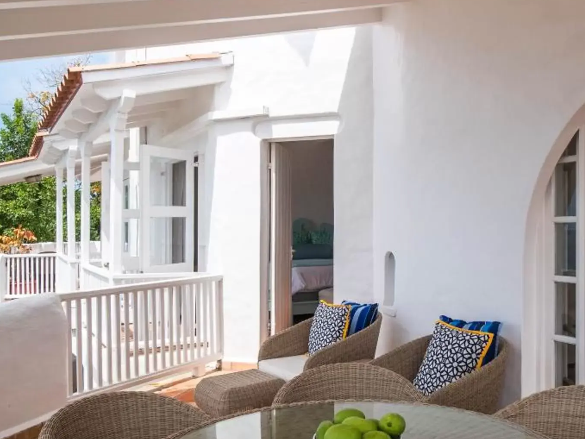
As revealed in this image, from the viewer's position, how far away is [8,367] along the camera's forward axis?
13.3 ft

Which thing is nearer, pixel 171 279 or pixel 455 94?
pixel 455 94

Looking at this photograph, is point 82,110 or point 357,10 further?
point 82,110

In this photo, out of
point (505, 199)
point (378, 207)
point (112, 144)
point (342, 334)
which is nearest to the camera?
point (505, 199)

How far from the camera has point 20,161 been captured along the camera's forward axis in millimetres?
11845

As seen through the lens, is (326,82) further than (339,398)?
Yes

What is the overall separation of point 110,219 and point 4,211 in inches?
455

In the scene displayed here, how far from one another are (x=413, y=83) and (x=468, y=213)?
1.15m

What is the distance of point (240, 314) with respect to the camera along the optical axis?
595 centimetres

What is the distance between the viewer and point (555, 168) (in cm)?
345

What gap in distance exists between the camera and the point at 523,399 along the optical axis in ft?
7.45

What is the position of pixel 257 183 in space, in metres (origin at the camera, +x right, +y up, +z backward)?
(-0.29, 0.32, -6.02)

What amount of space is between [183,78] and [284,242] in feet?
5.82

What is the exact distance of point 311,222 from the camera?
10.6 meters

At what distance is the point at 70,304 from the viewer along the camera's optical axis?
4855 mm

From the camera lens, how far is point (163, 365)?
5.47m

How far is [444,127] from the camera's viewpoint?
4.08m

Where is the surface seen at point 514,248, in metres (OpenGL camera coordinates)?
(1.21, -0.16, -3.46)

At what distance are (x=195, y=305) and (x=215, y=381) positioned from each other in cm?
185

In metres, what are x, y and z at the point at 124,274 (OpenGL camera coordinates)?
(-1.55, -0.53, -6.51)

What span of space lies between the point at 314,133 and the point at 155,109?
9.91 feet

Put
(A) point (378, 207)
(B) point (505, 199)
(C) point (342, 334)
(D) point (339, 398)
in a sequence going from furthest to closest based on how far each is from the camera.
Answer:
(A) point (378, 207)
(C) point (342, 334)
(B) point (505, 199)
(D) point (339, 398)

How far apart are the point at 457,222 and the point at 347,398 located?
158cm
